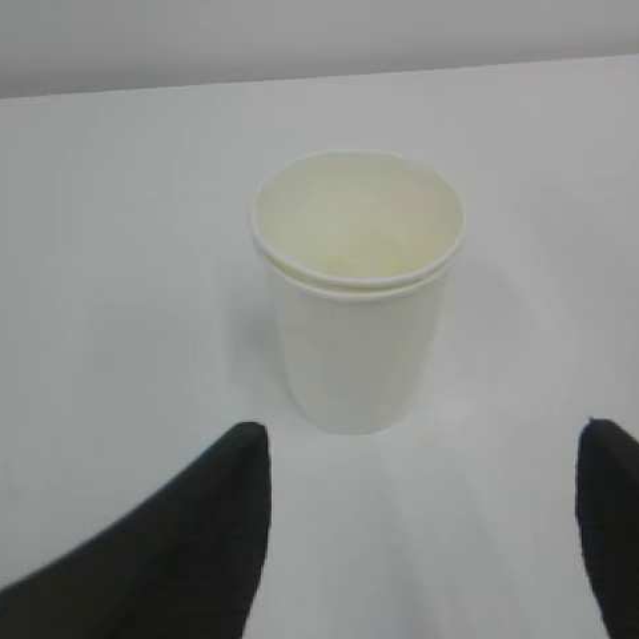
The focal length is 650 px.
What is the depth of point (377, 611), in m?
0.197
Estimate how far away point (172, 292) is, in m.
0.294
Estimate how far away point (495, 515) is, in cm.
22.3
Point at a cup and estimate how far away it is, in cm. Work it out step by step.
Pixel: (357, 229)
Endpoints: (301, 410), (378, 153)
Size in pixels = sqrt((378 - 301)^2 + (410 - 153)^2) = 268 px
Actual size: about 9.9 cm
Depth = focal length * actual size / size in pixels = 650 * 9.9 / 268 = 24.0 cm
